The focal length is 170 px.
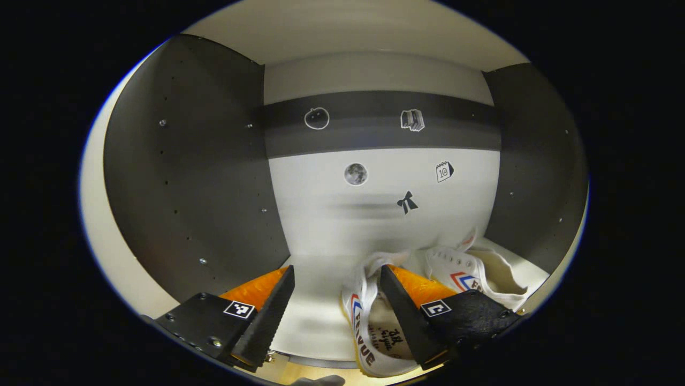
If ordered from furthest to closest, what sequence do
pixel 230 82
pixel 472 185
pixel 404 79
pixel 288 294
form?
pixel 472 185 > pixel 404 79 > pixel 230 82 > pixel 288 294

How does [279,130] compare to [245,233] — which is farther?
[279,130]

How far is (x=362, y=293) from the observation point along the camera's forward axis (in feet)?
0.412

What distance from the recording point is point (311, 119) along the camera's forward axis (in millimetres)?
260

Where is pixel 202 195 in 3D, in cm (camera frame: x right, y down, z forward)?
(-14.3, 0.1, 13.3)

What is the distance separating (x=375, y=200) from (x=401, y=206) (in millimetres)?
51

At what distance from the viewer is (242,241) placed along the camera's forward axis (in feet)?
0.650

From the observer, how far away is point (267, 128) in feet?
0.884

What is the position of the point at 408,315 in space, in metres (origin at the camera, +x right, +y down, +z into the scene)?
(0.039, 0.079, 0.069)

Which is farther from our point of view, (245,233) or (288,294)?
(245,233)

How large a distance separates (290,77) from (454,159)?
0.345 m

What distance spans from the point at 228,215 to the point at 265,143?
169mm

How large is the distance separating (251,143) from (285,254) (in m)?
0.261

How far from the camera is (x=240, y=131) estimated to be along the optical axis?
20.0 centimetres

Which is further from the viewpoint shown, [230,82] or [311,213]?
[311,213]

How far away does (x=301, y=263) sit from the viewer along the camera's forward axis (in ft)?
1.049

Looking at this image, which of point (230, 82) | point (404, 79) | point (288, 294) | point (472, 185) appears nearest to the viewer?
point (288, 294)

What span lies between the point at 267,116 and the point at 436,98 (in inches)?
12.25

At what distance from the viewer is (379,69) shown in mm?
218

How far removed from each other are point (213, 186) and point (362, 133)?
0.760ft

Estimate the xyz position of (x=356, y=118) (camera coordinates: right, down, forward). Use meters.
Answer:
(0.026, -0.141, 0.254)

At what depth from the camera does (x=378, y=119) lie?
251 millimetres

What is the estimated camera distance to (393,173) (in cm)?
27.9
